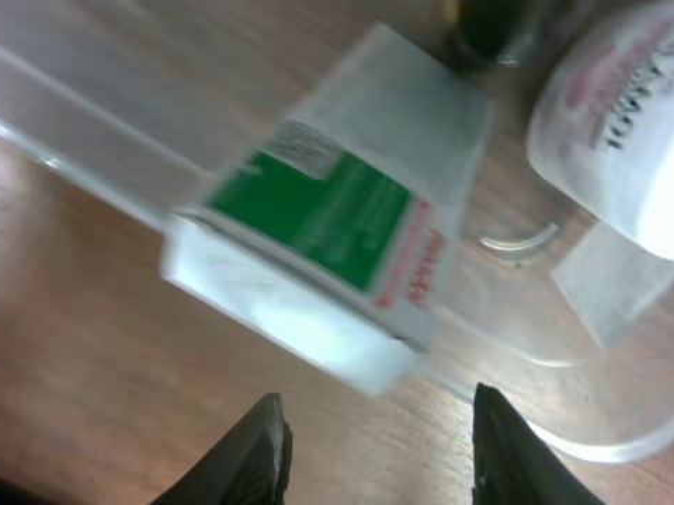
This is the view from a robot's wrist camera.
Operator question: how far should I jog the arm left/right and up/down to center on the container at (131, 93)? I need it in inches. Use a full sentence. Aiming the tool tip at the container at (131, 93) without moving forward requires 4.0 in to the left and 2.0 in up.
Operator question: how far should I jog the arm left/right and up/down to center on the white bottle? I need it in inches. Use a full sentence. Aiming the tool tip at the white bottle without moving forward requires 2.5 in to the right and 2.2 in up.
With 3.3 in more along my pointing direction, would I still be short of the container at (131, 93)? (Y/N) Y
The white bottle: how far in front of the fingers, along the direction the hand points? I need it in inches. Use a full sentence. Along the gripper's pointing direction, the white bottle lies ahead of the fingertips by 0.9 in.
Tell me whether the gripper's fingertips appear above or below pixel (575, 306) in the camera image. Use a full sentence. In the camera image, the gripper's fingertips are below pixel (575, 306).
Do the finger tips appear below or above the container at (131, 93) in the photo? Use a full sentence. The finger tips appear below the container at (131, 93) in the photo.
